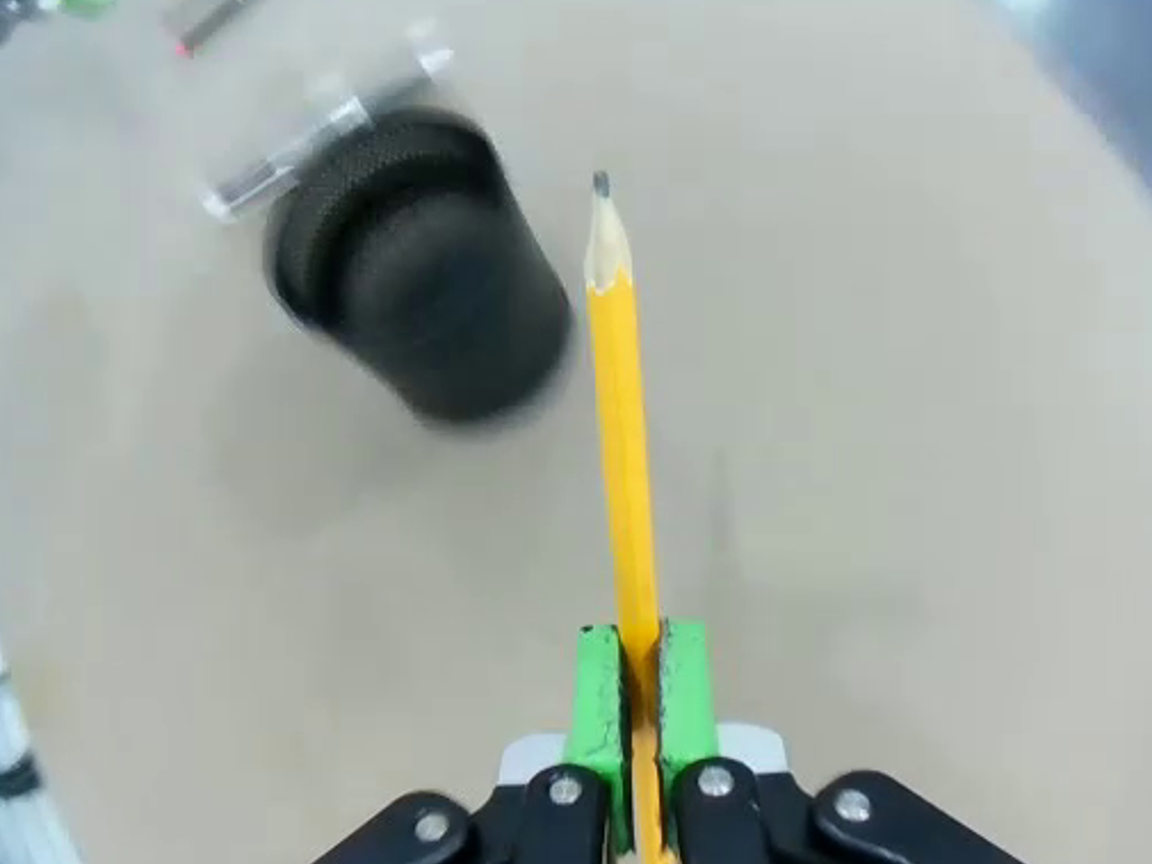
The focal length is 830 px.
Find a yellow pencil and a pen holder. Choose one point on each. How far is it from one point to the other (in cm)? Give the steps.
Yellow pencil: pixel (635, 605), depth ≈ 14.2 cm
Pen holder: pixel (420, 229), depth ≈ 28.8 cm
Difference across the image ≈ 14.1 cm
Depth difference = 28.8 − 14.2 = 14.6 cm
Distance = √(difference across the image² + depth difference²) = √(14.1² + 14.6²) = 20.3 cm
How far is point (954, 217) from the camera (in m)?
0.321
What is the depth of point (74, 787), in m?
0.321
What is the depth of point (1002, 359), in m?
0.309
